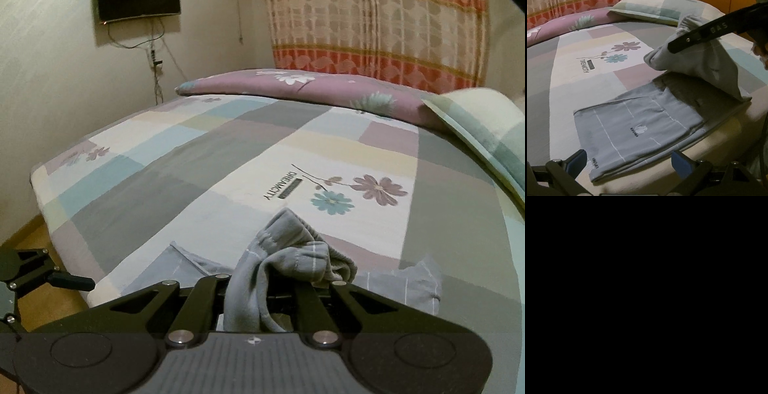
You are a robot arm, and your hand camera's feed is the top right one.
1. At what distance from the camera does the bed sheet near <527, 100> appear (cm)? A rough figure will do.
That's 30 centimetres.
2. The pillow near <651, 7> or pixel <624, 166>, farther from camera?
I'd go with the pillow near <651, 7>.
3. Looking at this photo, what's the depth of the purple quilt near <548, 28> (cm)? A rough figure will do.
The purple quilt near <548, 28> sits about 76 centimetres away.
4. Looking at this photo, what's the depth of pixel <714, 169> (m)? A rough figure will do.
I'd say 0.09 metres.
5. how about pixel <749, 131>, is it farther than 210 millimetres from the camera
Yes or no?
Yes.
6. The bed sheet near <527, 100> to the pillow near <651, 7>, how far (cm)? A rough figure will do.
81 centimetres
